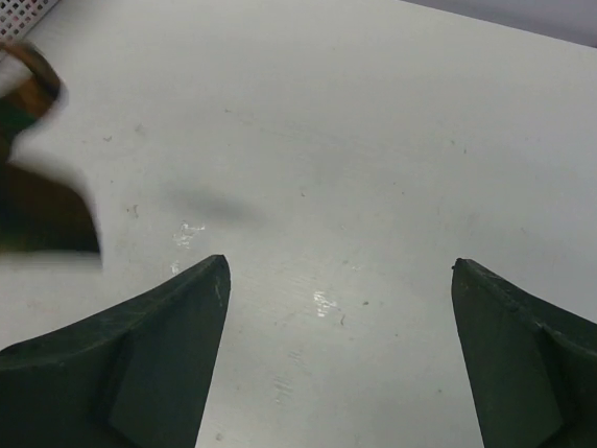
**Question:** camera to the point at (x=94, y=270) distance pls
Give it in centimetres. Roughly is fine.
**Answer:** About 50 cm.

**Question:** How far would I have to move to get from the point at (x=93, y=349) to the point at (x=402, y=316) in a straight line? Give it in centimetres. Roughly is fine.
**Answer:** About 39 cm.

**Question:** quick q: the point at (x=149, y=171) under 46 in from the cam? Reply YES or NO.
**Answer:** YES.

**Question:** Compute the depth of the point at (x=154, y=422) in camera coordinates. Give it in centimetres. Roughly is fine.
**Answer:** About 10 cm.

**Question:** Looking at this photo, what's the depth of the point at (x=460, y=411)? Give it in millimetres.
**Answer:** About 408 mm.

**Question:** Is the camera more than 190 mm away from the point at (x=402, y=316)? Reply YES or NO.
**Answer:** YES.

